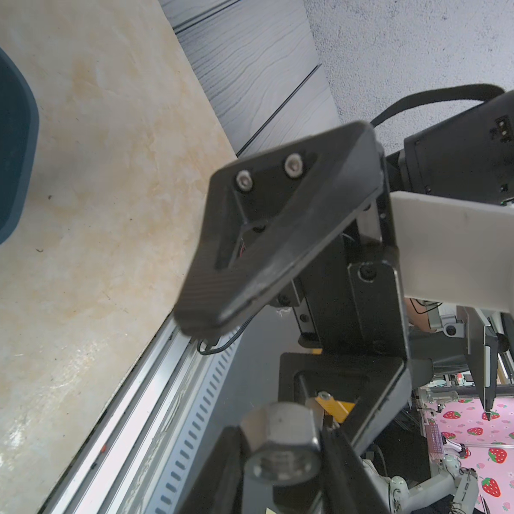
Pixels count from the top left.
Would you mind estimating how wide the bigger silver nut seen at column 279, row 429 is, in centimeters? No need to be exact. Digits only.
2
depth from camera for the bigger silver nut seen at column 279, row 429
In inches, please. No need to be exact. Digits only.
3
